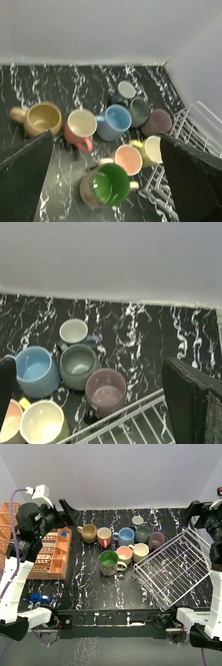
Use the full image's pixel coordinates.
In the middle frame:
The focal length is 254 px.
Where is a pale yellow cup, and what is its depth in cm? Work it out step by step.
Position in the image: (44, 424)
Opposite edges: (28, 442), (62, 411)
Size in pixels = √((62 − 28)² + (442 − 411)²) = 46 px
Real size ≈ 8.0 cm
Distance from the camera = focal length × real size ÷ size in pixels = 254 × 8.0 ÷ 46 = 44.2 cm
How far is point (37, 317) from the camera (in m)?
0.763
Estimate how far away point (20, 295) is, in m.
0.824
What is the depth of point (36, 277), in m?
0.783
